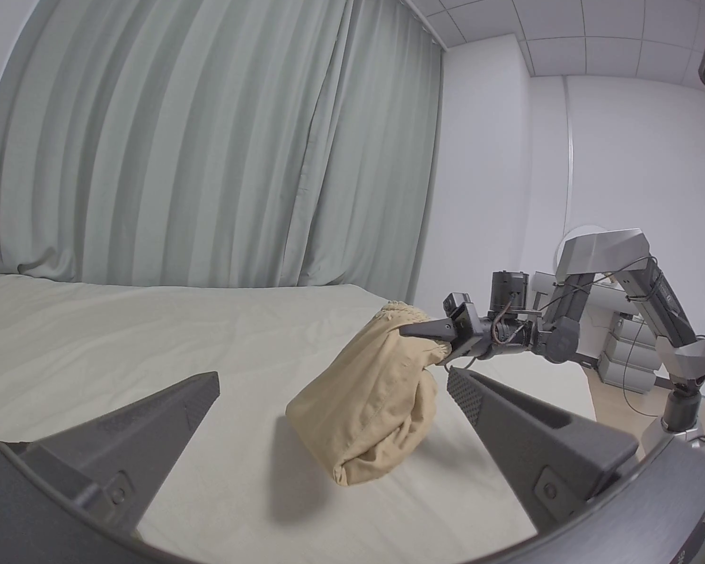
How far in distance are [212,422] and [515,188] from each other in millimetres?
2285

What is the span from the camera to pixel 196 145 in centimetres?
82.4

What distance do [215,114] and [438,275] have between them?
2.025 meters

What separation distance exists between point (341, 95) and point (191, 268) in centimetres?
127.4

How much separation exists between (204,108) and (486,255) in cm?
214.0

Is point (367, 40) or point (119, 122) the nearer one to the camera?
point (119, 122)

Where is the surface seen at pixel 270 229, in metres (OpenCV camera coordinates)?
(-0.440, -0.279, 1.252)

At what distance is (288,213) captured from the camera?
1.277 m

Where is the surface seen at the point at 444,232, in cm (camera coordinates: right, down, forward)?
(81.8, -42.8, 210.1)

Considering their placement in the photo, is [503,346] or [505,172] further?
[505,172]

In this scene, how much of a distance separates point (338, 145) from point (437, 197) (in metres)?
1.157

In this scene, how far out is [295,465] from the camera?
33.3 cm

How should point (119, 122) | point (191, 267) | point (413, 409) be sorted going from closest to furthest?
point (413, 409), point (119, 122), point (191, 267)

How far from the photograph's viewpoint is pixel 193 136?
31.68 inches

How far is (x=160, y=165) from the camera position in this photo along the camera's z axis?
2.442ft

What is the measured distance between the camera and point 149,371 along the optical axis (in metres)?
0.411

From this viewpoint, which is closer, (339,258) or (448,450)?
(448,450)

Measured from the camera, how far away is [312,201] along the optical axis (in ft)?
4.295

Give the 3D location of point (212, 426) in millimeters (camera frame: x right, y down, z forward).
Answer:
(-231, 256, 353)

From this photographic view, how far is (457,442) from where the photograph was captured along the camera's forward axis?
1.437 ft

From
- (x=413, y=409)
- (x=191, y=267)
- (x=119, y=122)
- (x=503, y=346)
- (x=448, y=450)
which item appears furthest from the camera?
(x=191, y=267)

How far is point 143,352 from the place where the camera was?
455mm

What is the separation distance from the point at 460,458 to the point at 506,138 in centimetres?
226.9
